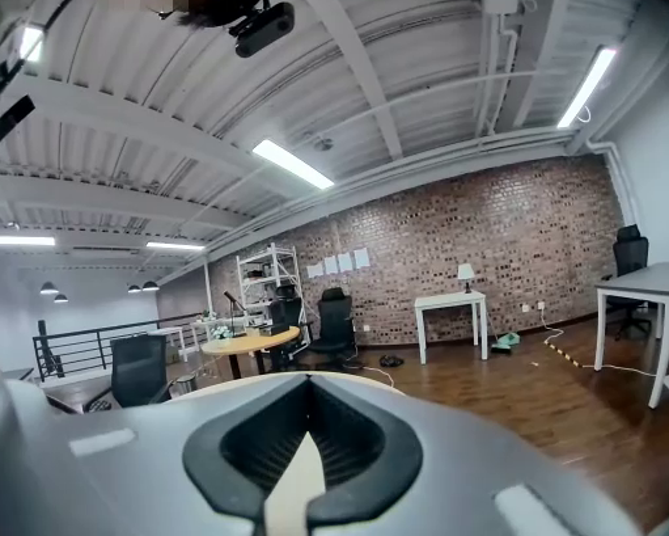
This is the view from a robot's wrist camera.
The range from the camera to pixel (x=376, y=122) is 2.11m.
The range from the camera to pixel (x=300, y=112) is 1.78m.
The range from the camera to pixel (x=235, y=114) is 1.57m.
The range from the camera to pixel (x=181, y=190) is 2.47m.
